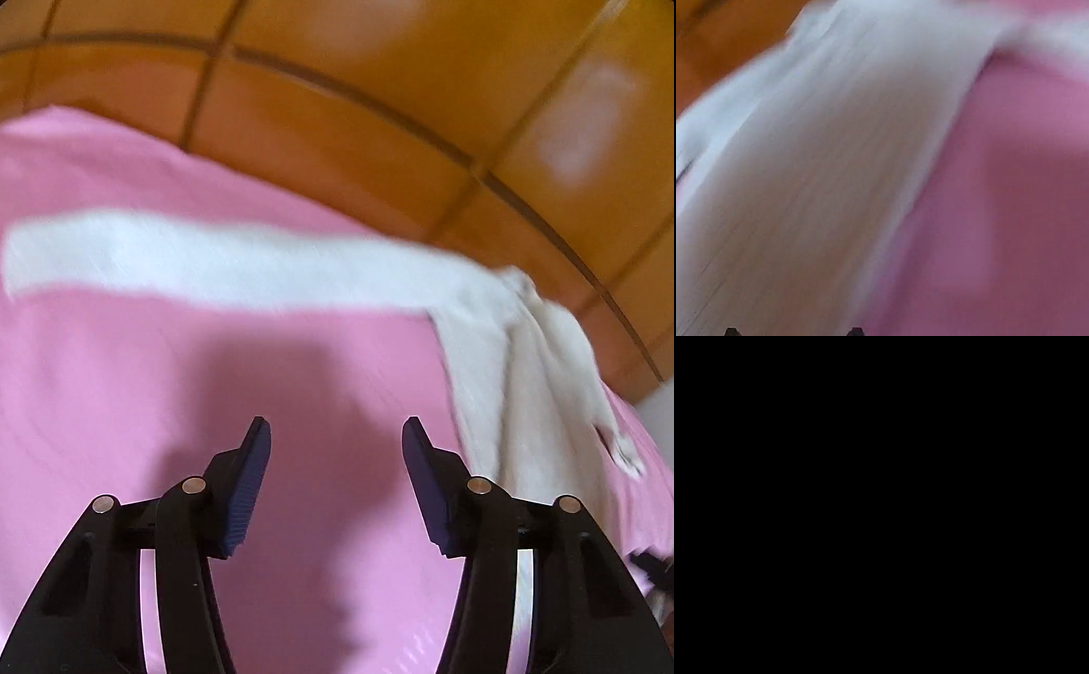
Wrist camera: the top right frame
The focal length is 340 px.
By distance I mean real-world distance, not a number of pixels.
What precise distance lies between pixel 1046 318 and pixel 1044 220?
0.195ft

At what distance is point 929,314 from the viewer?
6.99 inches

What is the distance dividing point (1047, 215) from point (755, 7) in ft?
1.485

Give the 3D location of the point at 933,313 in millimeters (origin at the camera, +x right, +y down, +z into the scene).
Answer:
(31, 78, 177)

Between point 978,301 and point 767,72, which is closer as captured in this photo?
point 978,301

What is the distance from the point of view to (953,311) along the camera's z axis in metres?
0.176

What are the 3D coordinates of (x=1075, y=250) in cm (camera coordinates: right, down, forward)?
(11.6, 3.8, 17.3)

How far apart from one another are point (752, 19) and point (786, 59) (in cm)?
10.0

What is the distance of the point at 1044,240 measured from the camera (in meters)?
0.185

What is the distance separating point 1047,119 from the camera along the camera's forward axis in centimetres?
24.5

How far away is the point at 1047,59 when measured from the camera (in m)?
0.298

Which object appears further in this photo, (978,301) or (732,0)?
(732,0)

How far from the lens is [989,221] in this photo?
0.207 meters

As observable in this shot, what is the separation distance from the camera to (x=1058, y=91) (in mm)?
261

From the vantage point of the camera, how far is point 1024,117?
0.255 meters

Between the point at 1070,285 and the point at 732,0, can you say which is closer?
the point at 1070,285

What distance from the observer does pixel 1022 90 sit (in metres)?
0.280

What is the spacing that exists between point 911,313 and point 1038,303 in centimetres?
7.4

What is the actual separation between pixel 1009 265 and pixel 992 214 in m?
0.036

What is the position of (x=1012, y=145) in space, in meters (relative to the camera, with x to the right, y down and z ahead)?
(0.097, -0.021, 0.241)

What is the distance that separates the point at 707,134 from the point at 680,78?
16.0 centimetres
